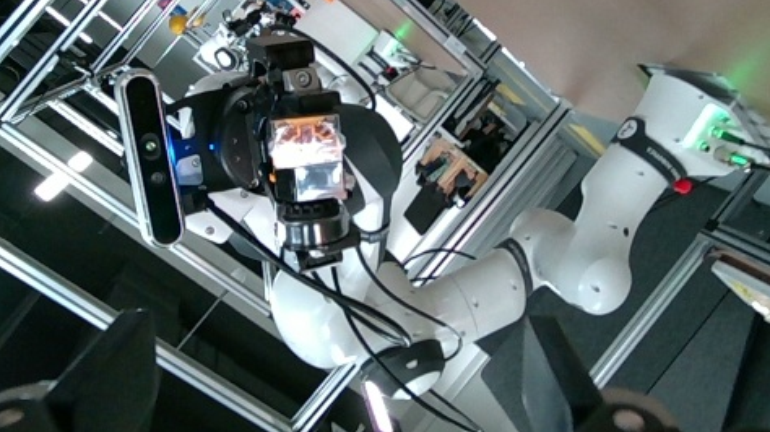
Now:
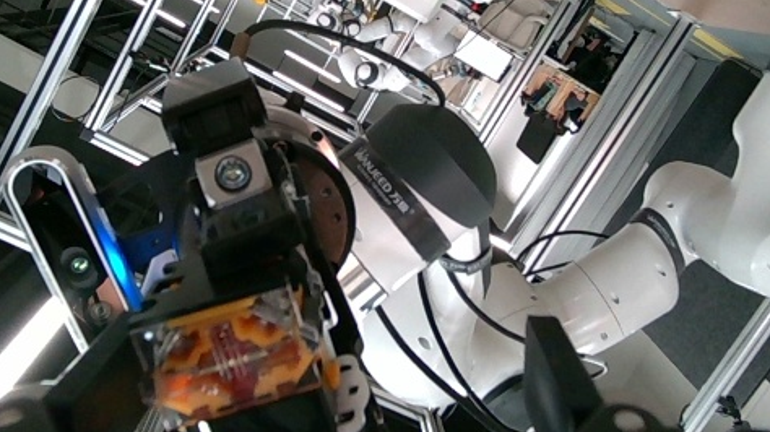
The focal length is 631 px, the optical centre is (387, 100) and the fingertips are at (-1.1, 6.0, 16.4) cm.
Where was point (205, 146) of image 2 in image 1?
[285, 66]
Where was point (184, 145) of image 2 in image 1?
[272, 65]
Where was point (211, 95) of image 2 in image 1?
[291, 43]
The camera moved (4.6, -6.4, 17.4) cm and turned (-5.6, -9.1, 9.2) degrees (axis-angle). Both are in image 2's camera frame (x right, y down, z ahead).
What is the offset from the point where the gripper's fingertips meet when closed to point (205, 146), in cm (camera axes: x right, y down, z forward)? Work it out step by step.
In image 1: (285, 66)
Lens distortion: small
Corrected for the turn = (285, 66) rotated by (5.6, 9.1, -9.2) degrees = (376, 13)
Shift in x = 376 - 205 = 171 px
Pixels from centre = 376 - 387 = -11 px
Depth = (focal length * move right - pixels from centre * move ahead) / shift = (631 * 4.6 - (-11) * 17.4) / 171 = (2902.6 - (-191.4)) / 171 = 3094 / 171 = 18.1 cm
Right of the camera = (x - centre x) * depth / focal length = (205 - 387) * 18.1 / 631 = -5.2 cm
Down from the camera = (y - centre y) * depth / focal length = (146 - 100) * 18.1 / 631 = 1.3 cm
From the fingertips = (right, down, depth) - fingertips = (-5.2, 1.3, 18.1) - (-1.1, 6.0, 16.4) = (-4.1, -4.7, 1.7) cm
Between the fingers? no
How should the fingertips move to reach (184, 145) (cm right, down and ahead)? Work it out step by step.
In image 1: (272, 65)
Lens distortion: small
Corrected for the turn = (272, 65) rotated by (5.6, 9.1, -9.2) degrees = (364, 15)
Shift in x = 364 - 184 = 180 px
Pixels from centre = 364 - 387 = -23 px
Depth = (focal length * move right - pixels from centre * move ahead) / shift = (631 * 4.6 - (-23) * 17.4) / 180 = (2902.6 - (-400.2)) / 180 = 3302.8 / 180 = 18.3 cm
Right of the camera = (x - centre x) * depth / focal length = (184 - 387) * 18.3 / 631 = -5.9 cm
Down from the camera = (y - centre y) * depth / focal length = (145 - 100) * 18.3 / 631 = 1.3 cm
From the fingertips = (right, down, depth) - fingertips = (-5.9, 1.3, 18.3) - (-1.1, 6.0, 16.4) = (-4.8, -4.7, 1.9) cm
Between the fingers? no
